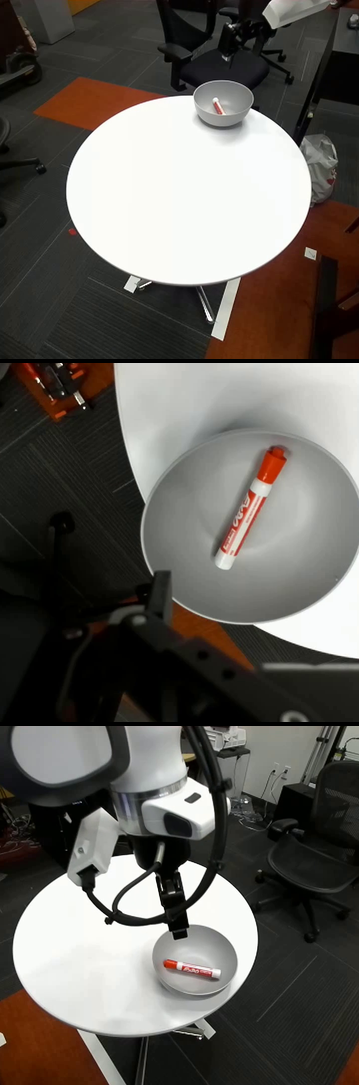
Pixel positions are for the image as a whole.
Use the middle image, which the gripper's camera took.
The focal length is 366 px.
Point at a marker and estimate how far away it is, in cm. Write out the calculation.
Location: (250, 507)
Opposite edges: (221, 568), (280, 447)
Span in pixels = √((280 - 221)² + (568 - 447)²) = 135 px
True span ≈ 11.7 cm
Depth = focal length × true span / span in pixels = 366 × 11.7 / 135 = 31.7 cm
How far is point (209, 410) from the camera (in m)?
0.294
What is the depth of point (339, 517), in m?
0.293
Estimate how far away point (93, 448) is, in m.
1.058
